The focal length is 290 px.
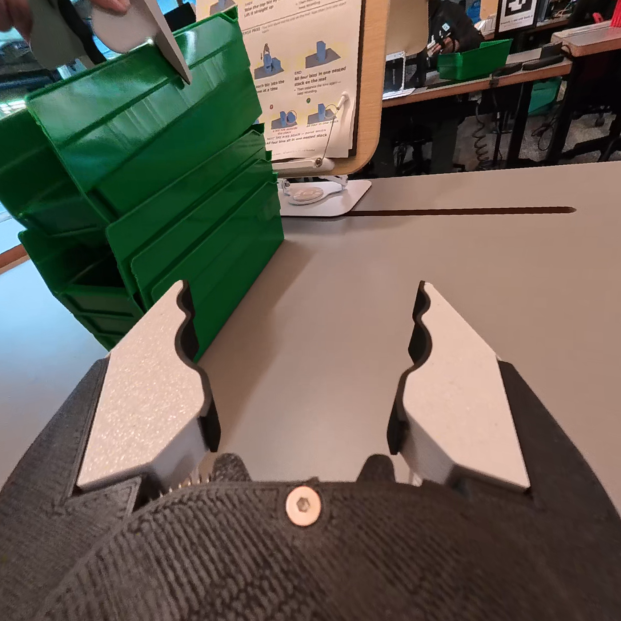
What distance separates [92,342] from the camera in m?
0.370

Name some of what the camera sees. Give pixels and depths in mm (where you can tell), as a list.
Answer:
- wooden stand [372, 69]: 371 mm
- grey table [445, 293]
- green bin [472, 59]: 1254 mm

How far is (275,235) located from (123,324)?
0.819 ft

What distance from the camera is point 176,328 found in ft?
0.309

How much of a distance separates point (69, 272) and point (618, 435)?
1.417ft

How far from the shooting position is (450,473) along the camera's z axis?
62 millimetres

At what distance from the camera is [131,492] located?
0.055m

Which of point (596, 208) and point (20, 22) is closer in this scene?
point (20, 22)

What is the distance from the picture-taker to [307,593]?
4.2 cm

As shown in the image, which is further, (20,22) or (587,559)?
(20,22)

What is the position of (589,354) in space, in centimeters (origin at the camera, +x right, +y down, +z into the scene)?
(21.4, 3.3, 23.2)

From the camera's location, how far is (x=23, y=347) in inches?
15.40

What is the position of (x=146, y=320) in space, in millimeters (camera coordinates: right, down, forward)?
(-55, 3, 97)

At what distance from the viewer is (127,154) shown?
20.5cm

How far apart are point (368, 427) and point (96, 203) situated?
0.247m

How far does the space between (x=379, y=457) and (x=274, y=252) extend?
410 millimetres

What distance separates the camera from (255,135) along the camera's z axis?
0.357 metres

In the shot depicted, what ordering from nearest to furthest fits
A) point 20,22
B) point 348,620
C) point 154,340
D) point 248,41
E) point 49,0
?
point 348,620
point 154,340
point 20,22
point 49,0
point 248,41
